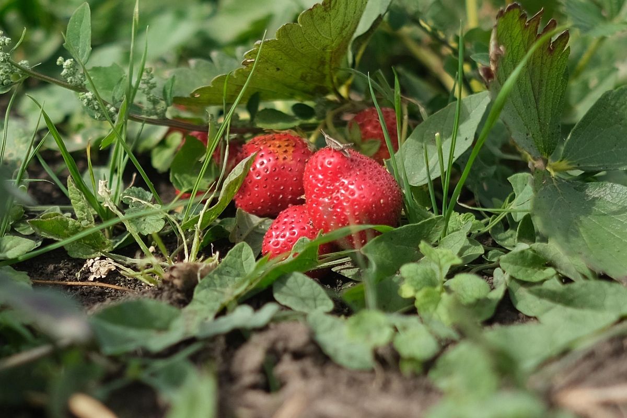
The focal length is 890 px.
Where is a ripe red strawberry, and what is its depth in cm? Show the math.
Position in the image: (350, 193)
Edges: (304, 168), (397, 220)
Size in the image = √((397 - 304)² + (220 - 168)²) = 107 px
Actual size ≈ 3.6 cm
Depth = focal length · actual size / size in the image = 890 · 3.6 / 107 = 29.9 cm
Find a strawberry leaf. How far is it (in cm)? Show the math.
Position in the image: (533, 82)
Edges: (515, 3), (543, 156)
Size in the image = √((543 - 515)² + (156 - 3)²) = 156 px
Actual size ≈ 5.3 cm
Depth = focal length · actual size / size in the image = 890 · 5.3 / 156 = 30.2 cm
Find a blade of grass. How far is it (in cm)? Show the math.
Position in the image: (455, 125)
Edges: (444, 234), (461, 22)
Size in the image = √((461 - 444)² + (234 - 22)²) = 213 px
Actual size ≈ 7.1 cm
Depth = focal length · actual size / size in the image = 890 · 7.1 / 213 = 29.7 cm
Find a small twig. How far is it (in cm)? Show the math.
Position in the image: (83, 283)
Edges: (32, 280), (136, 291)
Size in the image = √((136 - 32)² + (291 - 280)²) = 105 px
Actual size ≈ 3.5 cm
Depth = focal length · actual size / size in the image = 890 · 3.5 / 105 = 29.7 cm
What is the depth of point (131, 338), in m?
0.238
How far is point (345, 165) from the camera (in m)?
0.300
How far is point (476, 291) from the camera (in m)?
0.262
